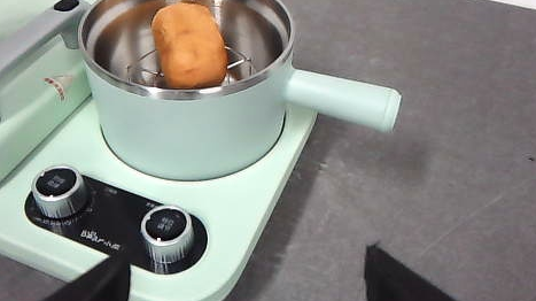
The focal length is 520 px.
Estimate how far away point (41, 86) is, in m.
0.403
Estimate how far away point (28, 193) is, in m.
0.371
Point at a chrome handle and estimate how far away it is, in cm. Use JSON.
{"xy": [14, 53], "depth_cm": 37.2}
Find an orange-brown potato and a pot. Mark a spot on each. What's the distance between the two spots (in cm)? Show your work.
Orange-brown potato: pixel (189, 45), depth ≈ 37.2 cm
Pot: pixel (172, 133), depth ≈ 35.1 cm
Difference in the image plane ≈ 6.5 cm
Depth difference = 37.2 - 35.1 = 2.1 cm
Distance = √(difference in the image plane² + depth difference²) = √(6.5² + 2.1²) = 6.8 cm
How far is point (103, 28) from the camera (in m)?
0.389
